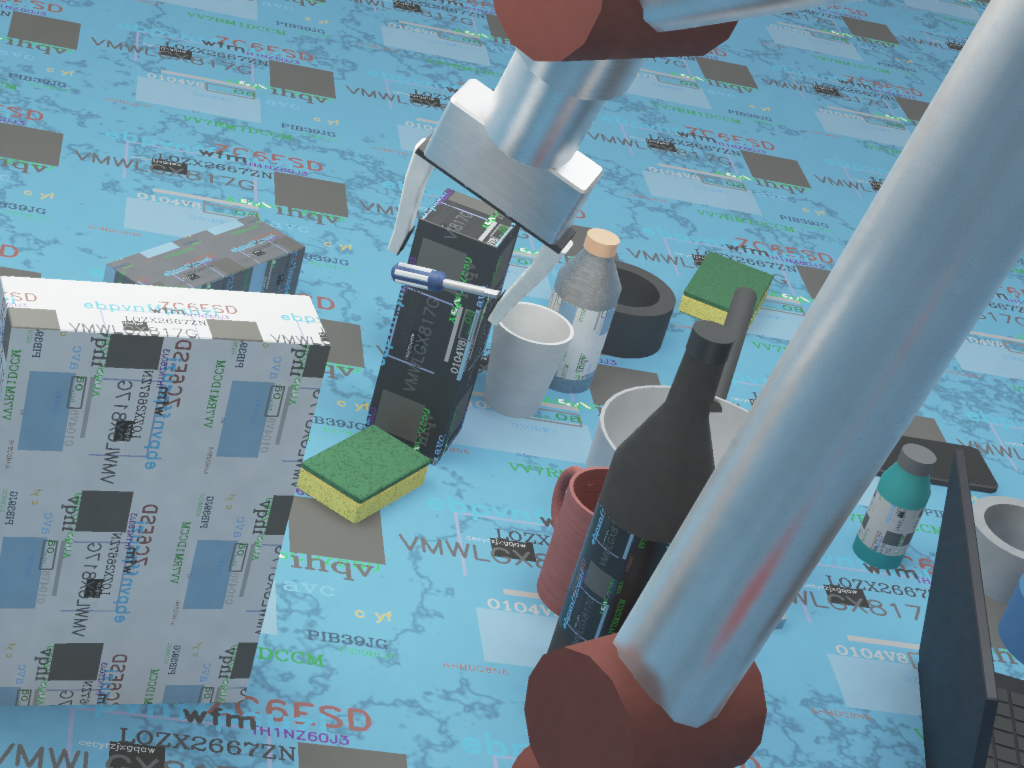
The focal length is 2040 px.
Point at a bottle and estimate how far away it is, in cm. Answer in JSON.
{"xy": [586, 308], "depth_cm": 182.8}
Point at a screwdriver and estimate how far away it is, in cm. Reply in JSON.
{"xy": [434, 280], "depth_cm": 142.6}
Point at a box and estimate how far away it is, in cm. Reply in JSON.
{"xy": [442, 325], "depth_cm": 165.3}
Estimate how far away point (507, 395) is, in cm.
179.9
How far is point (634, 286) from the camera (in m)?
2.017
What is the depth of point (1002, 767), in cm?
153.6
